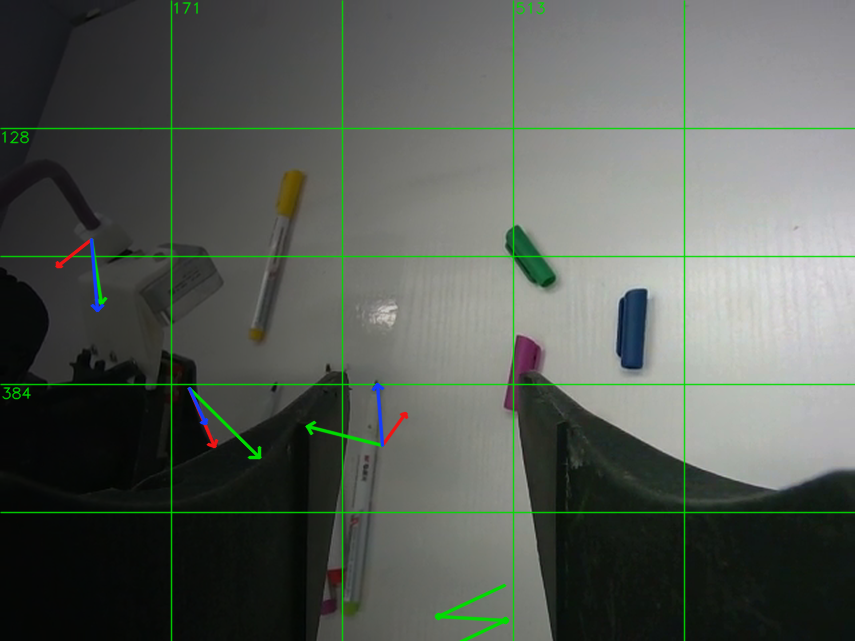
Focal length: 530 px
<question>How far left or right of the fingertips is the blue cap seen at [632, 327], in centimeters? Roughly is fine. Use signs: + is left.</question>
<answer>-10</answer>
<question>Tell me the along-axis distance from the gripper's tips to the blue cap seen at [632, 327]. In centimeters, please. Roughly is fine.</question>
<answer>9</answer>
